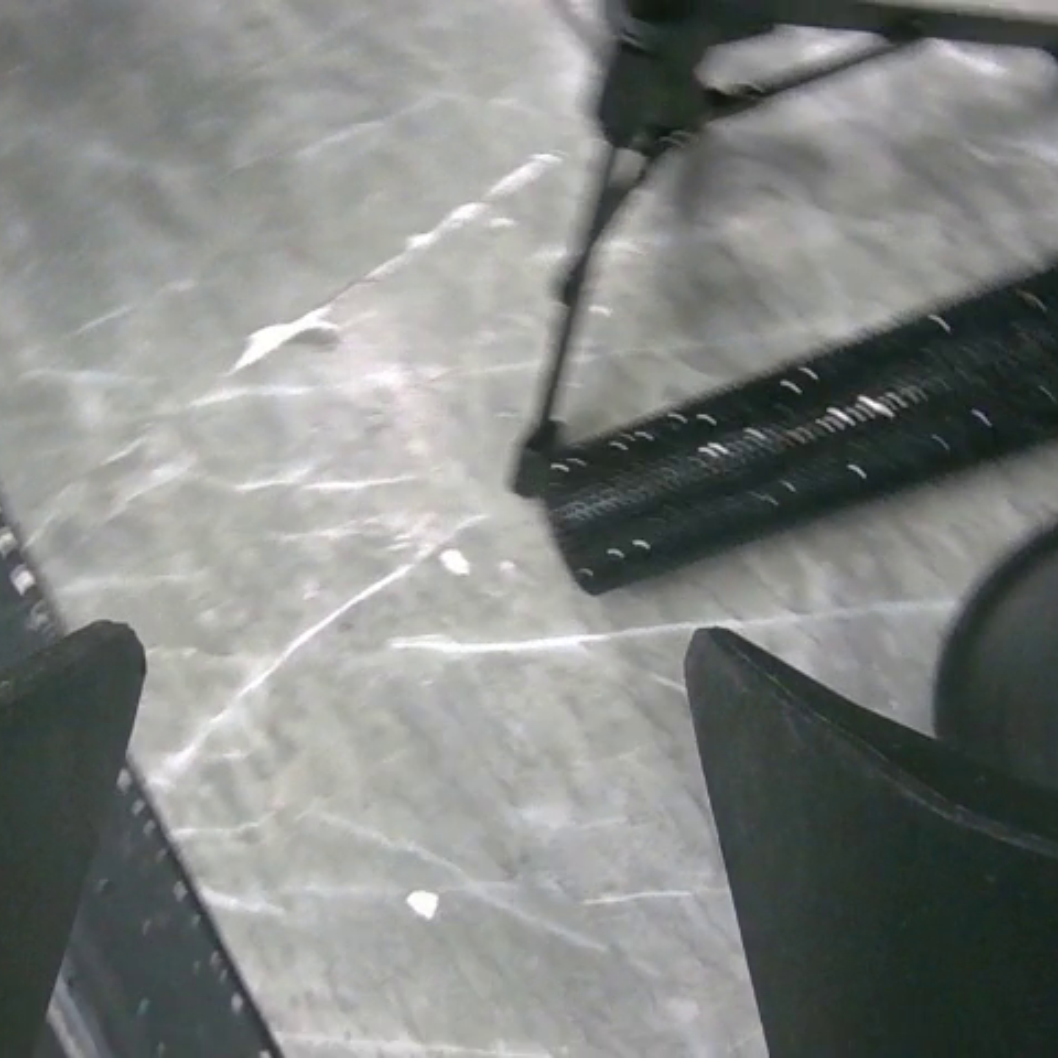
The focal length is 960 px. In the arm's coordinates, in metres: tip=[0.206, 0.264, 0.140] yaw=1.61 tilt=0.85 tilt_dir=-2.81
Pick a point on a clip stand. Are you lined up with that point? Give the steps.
Clip stand: at (655, 109)
Spot straight below the gripper: (553, 568)
Gap right in the image ≈ 0.033 m
Gap up in the image ≈ 0.096 m
Image right, in the arm's axes = (cos(yaw), sin(yaw)) = (cos(1.61), sin(1.61)) = (-0.039, 0.999)
Image up, in the arm's axes = (-sin(yaw), cos(yaw)) = (-0.999, -0.039)
Move = gap right × image right + gap up × image up = 0.033 × (-0.039, 0.999) + 0.096 × (-0.999, -0.039) = (-0.097, 0.029) m
New position = tip + move = (0.206, 0.264) + (-0.097, 0.029) = (0.109, 0.293) m
Length of the move = √((-0.097)² + 0.029²) = 0.101 m
Lined up (within 0.02 m)? 0.101 ≥ 0.02, so no
